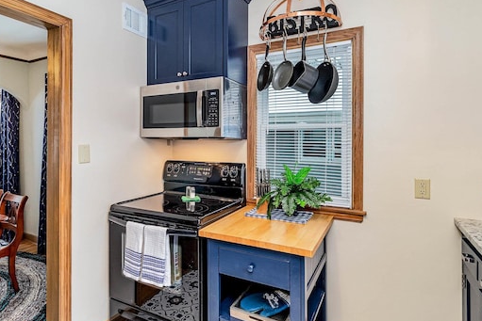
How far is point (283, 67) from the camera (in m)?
1.750
